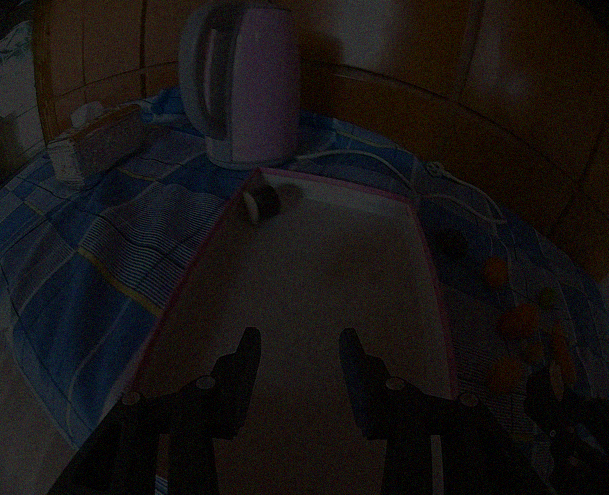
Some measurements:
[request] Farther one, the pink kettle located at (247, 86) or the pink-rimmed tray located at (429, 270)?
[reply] The pink kettle.
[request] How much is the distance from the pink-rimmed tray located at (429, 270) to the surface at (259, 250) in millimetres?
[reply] About 152 millimeters.
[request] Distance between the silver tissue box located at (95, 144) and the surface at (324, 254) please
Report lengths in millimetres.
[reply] About 394 millimeters.
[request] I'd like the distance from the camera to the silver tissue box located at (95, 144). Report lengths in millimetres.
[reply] About 278 millimeters.
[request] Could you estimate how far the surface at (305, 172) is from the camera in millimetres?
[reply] About 330 millimeters.
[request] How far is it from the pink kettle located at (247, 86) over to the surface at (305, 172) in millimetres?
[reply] About 138 millimeters.
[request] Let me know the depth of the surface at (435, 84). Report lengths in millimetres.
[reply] About 363 millimeters.
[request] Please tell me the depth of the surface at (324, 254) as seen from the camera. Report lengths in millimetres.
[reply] About 235 millimeters.
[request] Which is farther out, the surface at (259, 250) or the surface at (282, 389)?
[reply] The surface at (259, 250).
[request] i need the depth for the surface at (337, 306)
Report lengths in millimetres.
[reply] About 194 millimeters.
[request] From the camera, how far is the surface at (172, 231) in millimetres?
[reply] About 230 millimeters.
